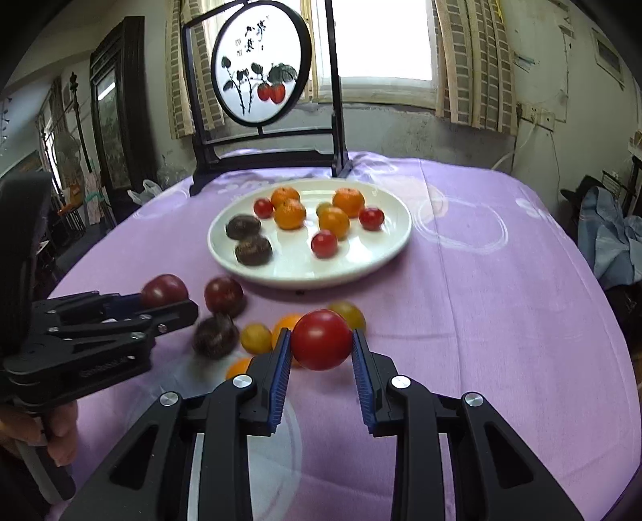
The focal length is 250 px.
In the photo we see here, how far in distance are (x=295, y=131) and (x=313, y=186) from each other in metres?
0.150

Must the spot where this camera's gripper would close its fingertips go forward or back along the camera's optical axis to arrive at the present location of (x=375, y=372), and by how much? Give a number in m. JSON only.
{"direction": "back", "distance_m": 0.045}

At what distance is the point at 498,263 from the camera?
241mm

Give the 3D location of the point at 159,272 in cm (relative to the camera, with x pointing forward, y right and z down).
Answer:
(28.8, -22.4, 0.0)

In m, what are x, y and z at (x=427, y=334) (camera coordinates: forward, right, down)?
(0.194, 0.090, 0.053)

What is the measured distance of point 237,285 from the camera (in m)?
0.220

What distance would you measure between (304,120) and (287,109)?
71.4cm

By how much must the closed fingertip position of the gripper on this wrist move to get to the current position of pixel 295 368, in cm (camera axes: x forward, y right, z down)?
(5.3, -2.2, 3.8)

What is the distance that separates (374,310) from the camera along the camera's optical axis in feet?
0.725

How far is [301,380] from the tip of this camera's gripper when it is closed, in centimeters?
6.6

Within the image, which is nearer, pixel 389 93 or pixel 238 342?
pixel 238 342

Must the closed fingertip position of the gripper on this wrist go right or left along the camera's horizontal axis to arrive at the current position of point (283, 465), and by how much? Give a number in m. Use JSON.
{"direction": "left", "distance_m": 0.027}

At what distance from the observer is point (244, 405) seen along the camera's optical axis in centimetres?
6.9

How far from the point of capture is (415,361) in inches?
6.97

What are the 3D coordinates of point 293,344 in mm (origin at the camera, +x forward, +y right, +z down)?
(112, -14, 34)

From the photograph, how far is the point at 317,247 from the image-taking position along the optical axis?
10.35 inches

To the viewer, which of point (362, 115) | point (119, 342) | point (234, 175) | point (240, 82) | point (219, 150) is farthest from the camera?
point (219, 150)

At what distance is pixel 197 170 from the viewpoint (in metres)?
0.508

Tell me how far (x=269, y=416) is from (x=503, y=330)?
0.216 m

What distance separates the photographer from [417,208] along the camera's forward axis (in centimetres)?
34.5

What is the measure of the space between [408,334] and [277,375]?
14.4cm

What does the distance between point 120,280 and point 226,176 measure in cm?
38.5

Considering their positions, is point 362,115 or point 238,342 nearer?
point 238,342

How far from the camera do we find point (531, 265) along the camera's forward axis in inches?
9.01

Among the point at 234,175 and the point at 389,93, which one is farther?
the point at 389,93

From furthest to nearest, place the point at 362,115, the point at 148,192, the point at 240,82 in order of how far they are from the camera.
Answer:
the point at 148,192 → the point at 362,115 → the point at 240,82

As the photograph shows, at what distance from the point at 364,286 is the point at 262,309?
0.103 metres
